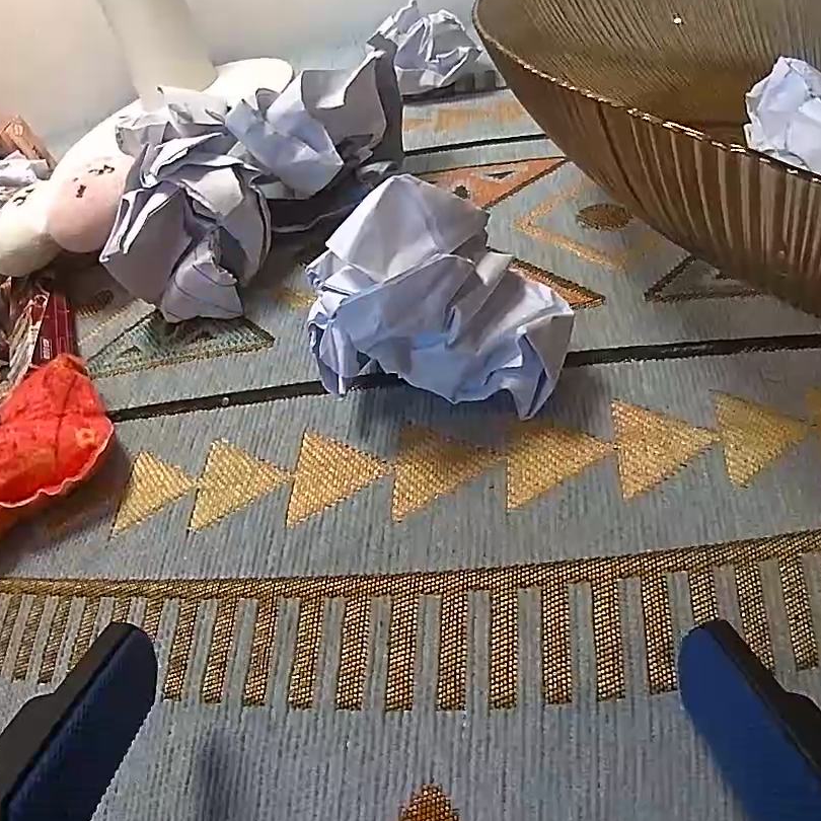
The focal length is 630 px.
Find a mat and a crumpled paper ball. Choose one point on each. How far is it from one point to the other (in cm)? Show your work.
Mat: at (507, 541), depth ≈ 13.6 cm
Crumpled paper ball: at (436, 298), depth ≈ 13.3 cm
Offset across the image ≈ 5.5 cm
Depth offset = 13.6 − 13.3 = 0.3 cm
Total distance = √(offset across the image² + depth offset²) = √(5.5² + 0.3²) = 5.5 cm
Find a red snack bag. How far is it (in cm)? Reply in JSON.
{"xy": [12, 460], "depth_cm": 15.6}
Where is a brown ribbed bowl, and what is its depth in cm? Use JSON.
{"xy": [760, 207], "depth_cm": 9.3}
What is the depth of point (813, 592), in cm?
11.2
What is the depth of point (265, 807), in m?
0.11
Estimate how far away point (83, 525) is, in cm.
16.4
